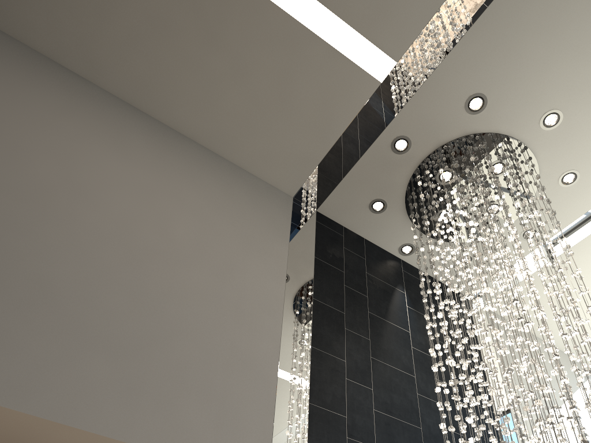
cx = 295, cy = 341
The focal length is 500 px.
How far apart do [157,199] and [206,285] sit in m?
0.88

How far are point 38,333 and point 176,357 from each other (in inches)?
33.9

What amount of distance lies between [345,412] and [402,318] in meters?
1.60

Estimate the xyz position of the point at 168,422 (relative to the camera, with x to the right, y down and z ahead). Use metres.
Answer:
(-0.80, 0.51, 3.14)

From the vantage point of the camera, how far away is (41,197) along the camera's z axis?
348 cm

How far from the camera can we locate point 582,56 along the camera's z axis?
159 inches

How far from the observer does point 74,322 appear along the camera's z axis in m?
3.13

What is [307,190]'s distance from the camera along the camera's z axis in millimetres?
5169

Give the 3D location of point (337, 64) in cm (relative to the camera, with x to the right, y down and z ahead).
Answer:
(35, -232, 418)

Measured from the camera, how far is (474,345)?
3.68m

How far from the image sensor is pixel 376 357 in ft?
15.2

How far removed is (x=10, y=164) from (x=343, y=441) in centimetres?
313

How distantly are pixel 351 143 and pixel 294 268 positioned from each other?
1325 mm

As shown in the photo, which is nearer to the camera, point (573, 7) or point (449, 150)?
point (573, 7)

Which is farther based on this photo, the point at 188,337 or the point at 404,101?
the point at 404,101

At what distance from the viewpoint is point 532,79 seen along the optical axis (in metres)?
4.20

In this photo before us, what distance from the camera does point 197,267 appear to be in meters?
3.96

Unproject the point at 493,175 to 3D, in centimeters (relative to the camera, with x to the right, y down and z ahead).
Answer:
(183, -153, 461)

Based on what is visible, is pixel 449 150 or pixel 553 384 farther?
pixel 553 384

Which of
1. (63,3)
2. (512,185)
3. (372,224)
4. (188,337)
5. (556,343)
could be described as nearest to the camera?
(188,337)

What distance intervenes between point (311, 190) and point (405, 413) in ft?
8.09

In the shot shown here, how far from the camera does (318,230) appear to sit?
5188 mm

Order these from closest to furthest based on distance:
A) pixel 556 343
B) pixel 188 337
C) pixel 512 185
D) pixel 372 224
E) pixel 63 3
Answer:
pixel 188 337 < pixel 63 3 < pixel 512 185 < pixel 372 224 < pixel 556 343
